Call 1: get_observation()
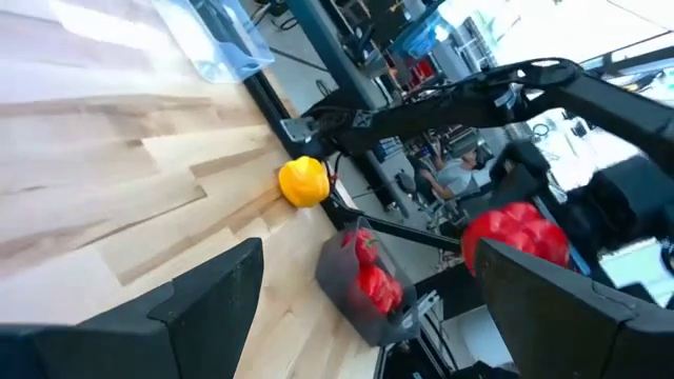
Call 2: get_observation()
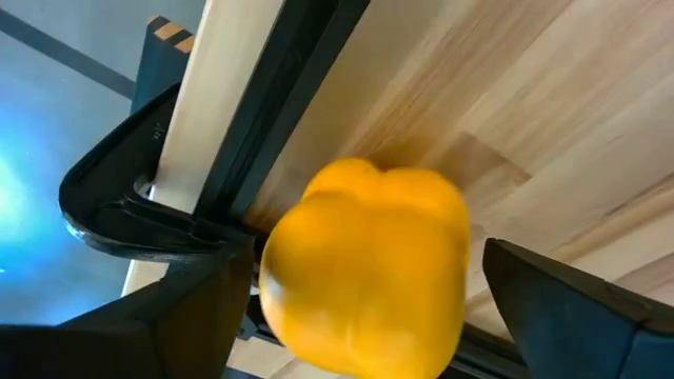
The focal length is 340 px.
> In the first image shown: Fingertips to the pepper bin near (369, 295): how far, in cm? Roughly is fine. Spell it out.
Forty-four centimetres
